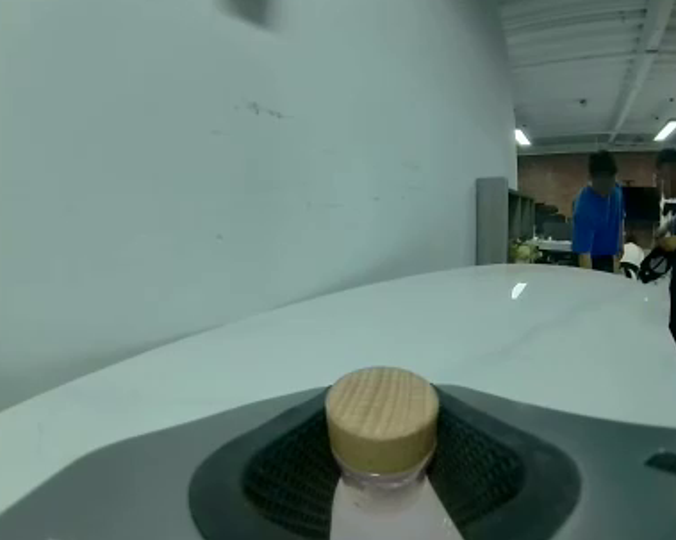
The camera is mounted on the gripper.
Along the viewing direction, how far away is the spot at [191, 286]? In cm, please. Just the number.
34.4
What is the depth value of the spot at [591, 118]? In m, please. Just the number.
2.731
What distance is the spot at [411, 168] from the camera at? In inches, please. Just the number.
25.7
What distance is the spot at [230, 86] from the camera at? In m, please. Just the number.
0.332
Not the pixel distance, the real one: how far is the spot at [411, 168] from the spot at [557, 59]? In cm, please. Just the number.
285.8
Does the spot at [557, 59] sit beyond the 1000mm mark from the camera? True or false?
true
